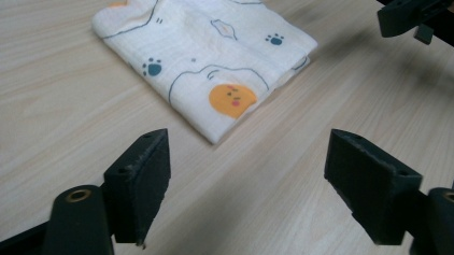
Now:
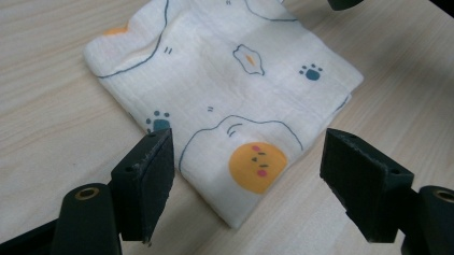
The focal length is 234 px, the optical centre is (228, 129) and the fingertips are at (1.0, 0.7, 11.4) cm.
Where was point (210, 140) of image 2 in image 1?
[194, 80]
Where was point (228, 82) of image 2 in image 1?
[207, 42]
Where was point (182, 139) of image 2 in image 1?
[171, 76]
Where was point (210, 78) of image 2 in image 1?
[193, 39]
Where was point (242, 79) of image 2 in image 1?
[218, 39]
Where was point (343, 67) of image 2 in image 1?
[301, 36]
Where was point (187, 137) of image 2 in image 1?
[175, 75]
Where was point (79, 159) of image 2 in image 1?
[88, 95]
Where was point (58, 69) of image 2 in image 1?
[71, 35]
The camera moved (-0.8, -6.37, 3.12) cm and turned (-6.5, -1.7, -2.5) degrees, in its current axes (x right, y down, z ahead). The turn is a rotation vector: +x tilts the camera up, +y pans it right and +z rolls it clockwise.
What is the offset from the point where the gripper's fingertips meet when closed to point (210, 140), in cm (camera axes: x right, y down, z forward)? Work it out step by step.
Same point in image 1: (194, 80)
Lens distortion: small
Corrected for the turn = (194, 80) rotated by (6.5, 1.7, 2.5) degrees = (203, 50)
Shift in y = 50 - 140 = -90 px
Pixels from centre = 50 - 129 = -79 px
Depth = (focal length × move down - pixels from centre × move ahead) / shift = (234 × (-6.37) - (-79) × 3.12) / (-90) = (-1490.58 - (-246.48)) / (-90) = -1244.1 / (-90) = 13.8 cm
Right of the camera = (x - centre x) × depth / focal length = (210 - 228) × 13.8 / 234 = -1.1 cm
Down from the camera = (y - centre y) × depth / focal length = (140 - 129) × 13.8 / 234 = 0.6 cm
Offset = (right, down, depth) - fingertips = (-1.1, 0.6, 13.8) - (1.0, 0.7, 11.4) = (-2.1, -0.1, 2.4) cm
Is that point where the fingertips would close? no
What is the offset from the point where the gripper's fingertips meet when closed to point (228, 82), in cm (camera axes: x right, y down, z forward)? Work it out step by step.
Same point in image 1: (207, 42)
Lens distortion: small
Corrected for the turn = (207, 42) rotated by (6.5, 1.7, 2.5) degrees = (218, 10)
Shift in y = 10 - 82 = -72 px
Pixels from centre = 10 - 129 = -119 px
Depth = (focal length × move down - pixels from centre × move ahead) / shift = (234 × (-6.37) - (-119) × 3.12) / (-72) = (-1490.58 - (-371.28)) / (-72) = -1119.3 / (-72) = 15.5 cm
Right of the camera = (x - centre x) × depth / focal length = (228 - 228) × 15.5 / 234 = 0.0 cm
Down from the camera = (y - centre y) × depth / focal length = (82 - 129) × 15.5 / 234 = -3.1 cm
Offset = (right, down, depth) - fingertips = (0.0, -3.1, 15.5) - (1.0, 0.7, 11.4) = (-1.0, -3.8, 4.1) cm
Is that point where the fingertips would close? no
